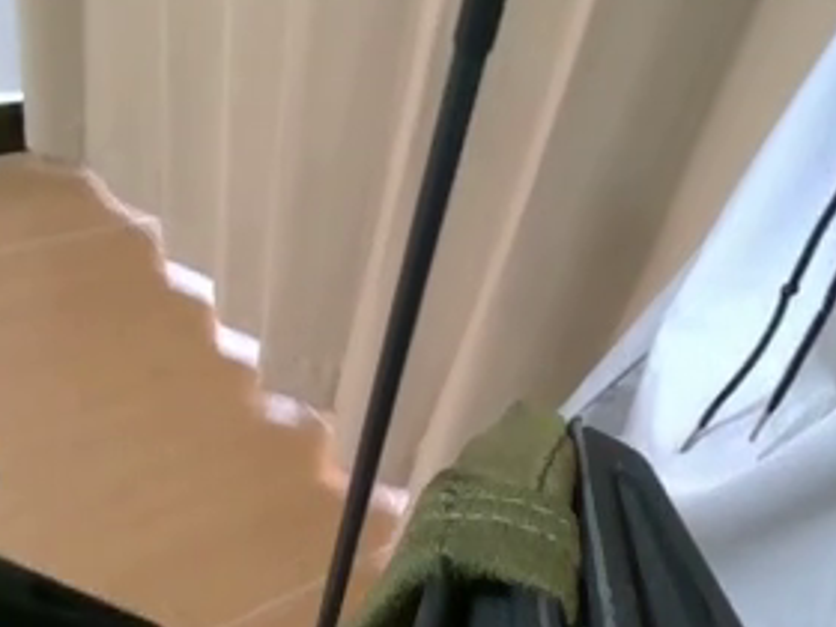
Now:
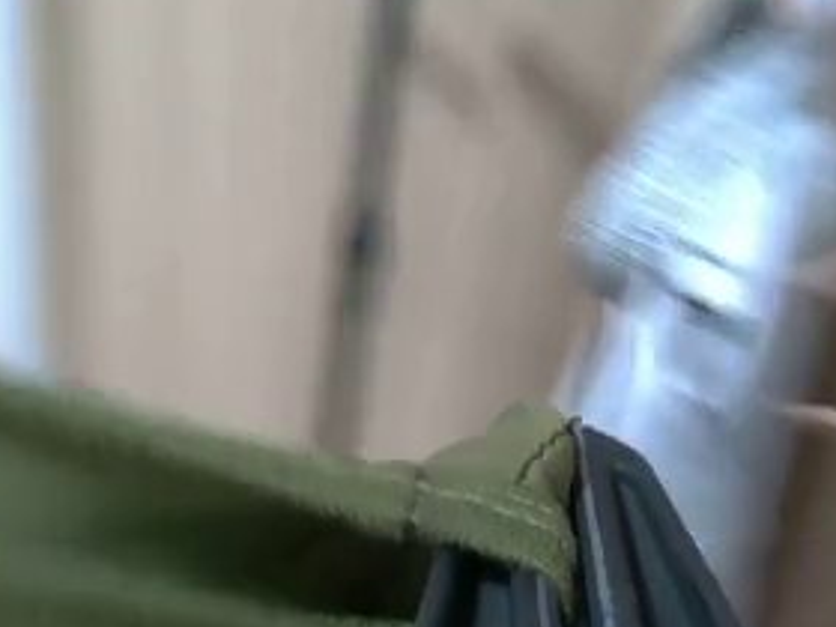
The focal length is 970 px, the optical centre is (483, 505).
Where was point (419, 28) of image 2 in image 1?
out of view
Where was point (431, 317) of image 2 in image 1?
[545, 51]
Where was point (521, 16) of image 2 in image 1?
out of view
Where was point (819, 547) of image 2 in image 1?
out of view
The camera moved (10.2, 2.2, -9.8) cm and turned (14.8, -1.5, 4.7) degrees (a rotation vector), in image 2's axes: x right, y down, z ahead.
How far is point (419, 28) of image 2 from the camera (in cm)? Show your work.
Match in image 1: out of view, so can't triangulate
Depth ≈ 84.0 cm
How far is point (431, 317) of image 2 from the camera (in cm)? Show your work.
Match in image 1: (545, 51)
Lens distortion: small
With the camera's turn undone = (545, 51) rotated by (-14.8, 1.5, -4.7) degrees = (540, 324)
Parallax in x = 540 − 431 = 109 px
Pixels from centre = 540 − 483 = 57 px
Depth = (focal length × move right − pixels from centre × move ahead) / parallax = (970 × 10.2 − 57 × (-9.8)) / 109 = (9894 − (-558.6)) / 109 = 10452.6 / 109 = 95.9 cm
